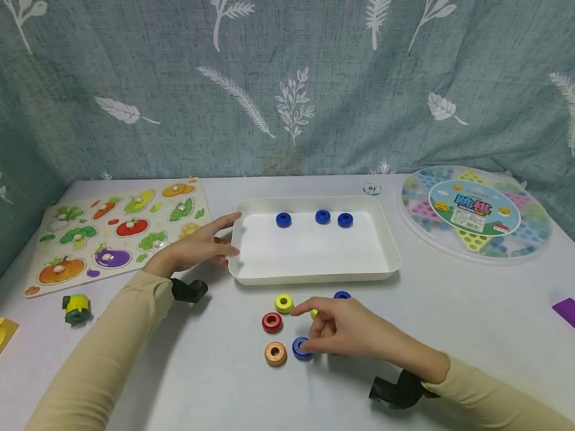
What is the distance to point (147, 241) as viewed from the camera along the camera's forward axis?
52.3 cm

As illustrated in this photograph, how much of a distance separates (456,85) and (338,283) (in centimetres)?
47.4

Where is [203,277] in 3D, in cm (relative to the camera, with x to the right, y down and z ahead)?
(-13.5, 11.1, 47.1)

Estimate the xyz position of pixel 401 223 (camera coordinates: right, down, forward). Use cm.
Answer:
(21.7, 1.7, 54.5)

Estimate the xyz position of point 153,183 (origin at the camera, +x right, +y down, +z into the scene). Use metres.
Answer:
(-0.295, -0.079, 0.647)

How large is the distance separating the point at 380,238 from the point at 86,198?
1.952ft

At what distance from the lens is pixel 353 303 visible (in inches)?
12.87

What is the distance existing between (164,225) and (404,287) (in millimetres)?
440

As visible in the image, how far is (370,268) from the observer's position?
1.574 ft

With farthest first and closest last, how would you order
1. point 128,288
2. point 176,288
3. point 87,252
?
point 87,252
point 176,288
point 128,288

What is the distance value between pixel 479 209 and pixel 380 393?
0.431 m

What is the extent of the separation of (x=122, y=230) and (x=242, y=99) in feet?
1.148

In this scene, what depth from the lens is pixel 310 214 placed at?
571 millimetres

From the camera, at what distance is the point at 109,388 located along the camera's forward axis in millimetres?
282

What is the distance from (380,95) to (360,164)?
0.163 meters

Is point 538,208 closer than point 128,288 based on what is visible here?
No

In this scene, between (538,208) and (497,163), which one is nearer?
(538,208)

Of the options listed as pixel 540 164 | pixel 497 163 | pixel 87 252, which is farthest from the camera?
pixel 497 163

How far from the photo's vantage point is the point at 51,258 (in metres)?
0.504

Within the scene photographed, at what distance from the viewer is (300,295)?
1.488 ft

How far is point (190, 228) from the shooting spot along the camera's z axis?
0.544 metres

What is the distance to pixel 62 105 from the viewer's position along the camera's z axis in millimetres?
535
